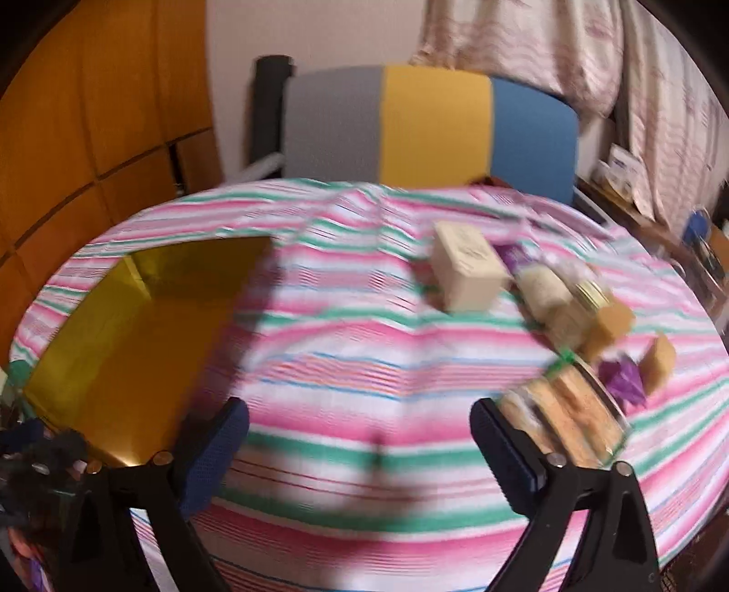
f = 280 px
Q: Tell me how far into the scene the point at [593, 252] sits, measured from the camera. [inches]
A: 15 inches
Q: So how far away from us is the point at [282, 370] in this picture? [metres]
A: 0.22 metres
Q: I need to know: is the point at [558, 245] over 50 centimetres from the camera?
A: no
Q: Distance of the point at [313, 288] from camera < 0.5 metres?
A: yes
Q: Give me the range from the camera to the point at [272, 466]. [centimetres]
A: 16 centimetres
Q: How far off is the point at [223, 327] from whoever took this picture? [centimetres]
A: 18 centimetres
